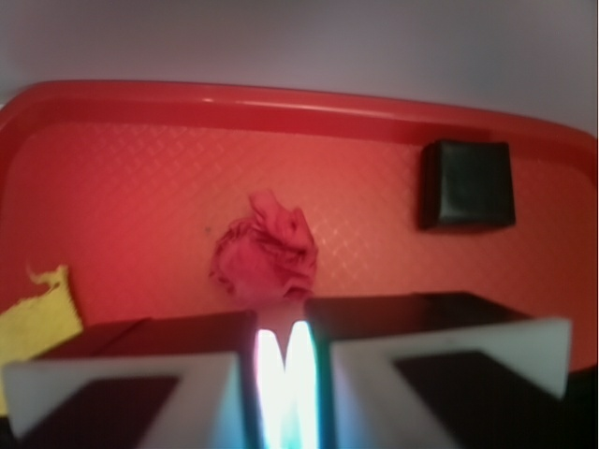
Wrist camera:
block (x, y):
x=466, y=184
